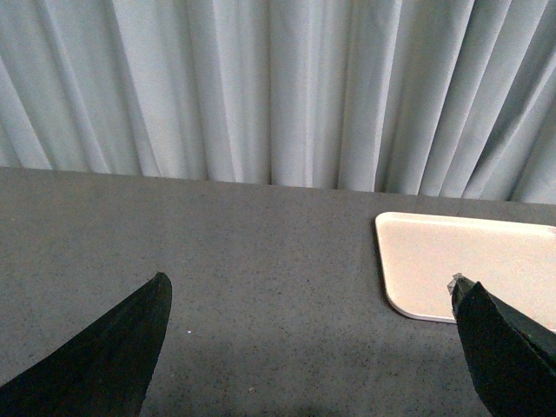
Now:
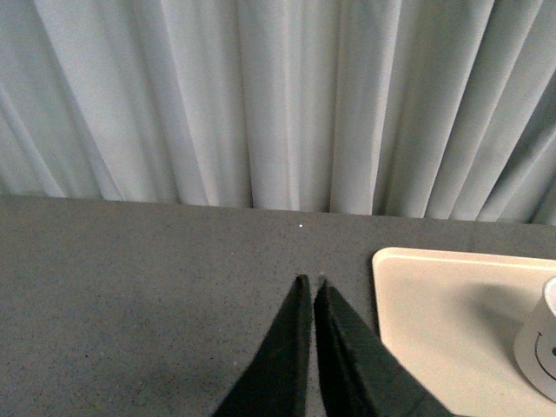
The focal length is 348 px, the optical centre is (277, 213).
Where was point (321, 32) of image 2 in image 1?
[336, 37]
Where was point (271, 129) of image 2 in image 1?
[293, 114]
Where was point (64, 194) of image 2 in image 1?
[109, 170]
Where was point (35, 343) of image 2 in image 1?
[108, 271]
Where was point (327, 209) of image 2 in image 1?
[336, 187]
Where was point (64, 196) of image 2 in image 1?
[109, 172]
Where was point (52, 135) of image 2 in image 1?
[105, 118]
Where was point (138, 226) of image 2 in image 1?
[176, 196]
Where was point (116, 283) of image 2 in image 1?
[165, 234]
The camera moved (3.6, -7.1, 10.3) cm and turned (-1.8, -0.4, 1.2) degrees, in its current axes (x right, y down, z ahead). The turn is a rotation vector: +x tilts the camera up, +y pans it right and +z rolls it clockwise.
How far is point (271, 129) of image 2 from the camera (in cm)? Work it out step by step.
Same point in image 1: (293, 114)
Lens distortion: small
Corrected for the turn = (293, 114) rotated by (1.8, 0.4, -1.2) degrees = (293, 102)
Disparity in y = 102 - 129 = -27 px
Pixels from centre = 102 - 213 = -111 px
Depth = (focal length * move down - pixels from centre * move ahead) / disparity = (348 * (-7.1) - (-111) * 10.3) / (-27) = (-2470.8 - (-1143.3)) / (-27) = -1327.5 / (-27) = 49.2 cm
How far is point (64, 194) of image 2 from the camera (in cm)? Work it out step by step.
Same point in image 1: (109, 170)
Lens distortion: small
Corrected for the turn = (109, 170) rotated by (1.8, 0.4, -1.2) degrees = (110, 163)
Disparity in x = 110 - 64 = 46 px
Pixels from centre = 110 - 277 = -167 px
Depth = (focal length * move right - pixels from centre * move ahead) / disparity = (348 * 3.6 - (-167) * 10.3) / 46 = (1252.8 - (-1720.1)) / 46 = 2972.9 / 46 = 64.6 cm
